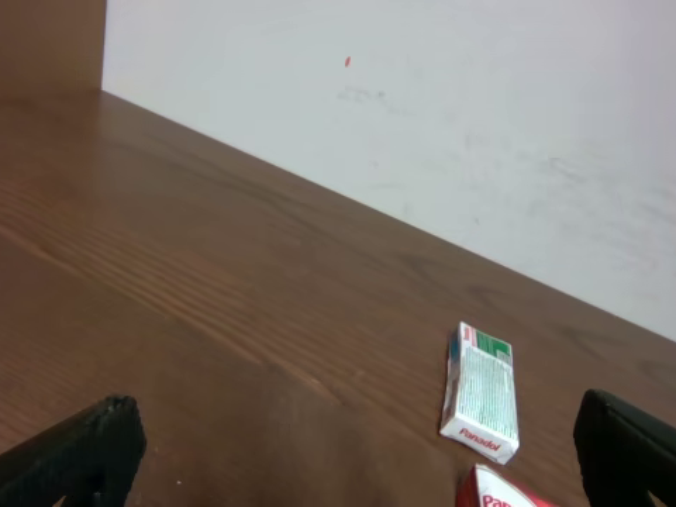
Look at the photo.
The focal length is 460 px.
Q: Advance the TCP 8.7cm along its approach direction: would it remain short of the green-and-white box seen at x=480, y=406?
A: Yes
Q: what sideways move puts the gripper in line with the green-and-white box (cm)? A rough figure will do. Reply in plain English.
A: In the left-right direction, the green-and-white box is displaced from the claw by 9cm right.
